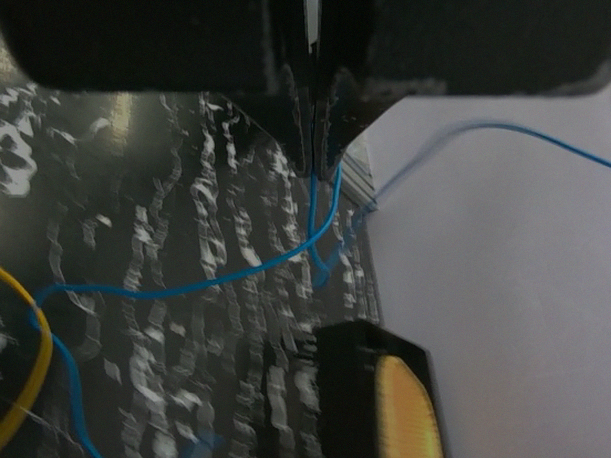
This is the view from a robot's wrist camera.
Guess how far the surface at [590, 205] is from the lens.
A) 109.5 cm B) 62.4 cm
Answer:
B
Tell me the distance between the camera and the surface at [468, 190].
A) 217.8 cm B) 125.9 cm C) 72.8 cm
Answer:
C
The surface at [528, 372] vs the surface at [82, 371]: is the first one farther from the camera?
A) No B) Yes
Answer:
B
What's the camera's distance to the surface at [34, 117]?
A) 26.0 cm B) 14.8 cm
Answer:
A
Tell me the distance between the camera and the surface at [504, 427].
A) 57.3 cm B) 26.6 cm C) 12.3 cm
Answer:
A
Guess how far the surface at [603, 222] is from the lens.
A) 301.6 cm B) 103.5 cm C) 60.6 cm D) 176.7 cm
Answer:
C
